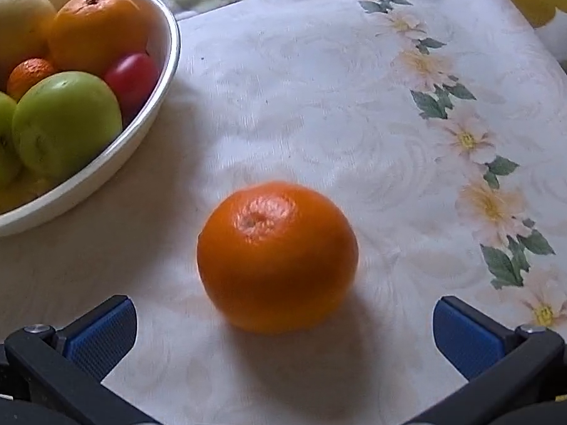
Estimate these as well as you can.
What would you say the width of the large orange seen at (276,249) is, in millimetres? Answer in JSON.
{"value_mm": 57}
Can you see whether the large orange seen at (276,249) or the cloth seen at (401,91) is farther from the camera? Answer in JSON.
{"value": "cloth"}
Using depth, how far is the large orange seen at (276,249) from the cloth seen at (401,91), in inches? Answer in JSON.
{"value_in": 5.5}
